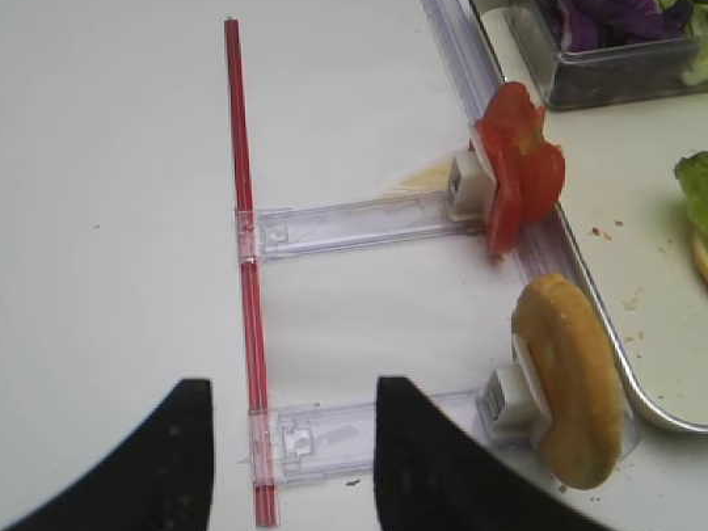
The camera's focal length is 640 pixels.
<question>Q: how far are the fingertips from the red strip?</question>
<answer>approx. 24.7 cm</answer>
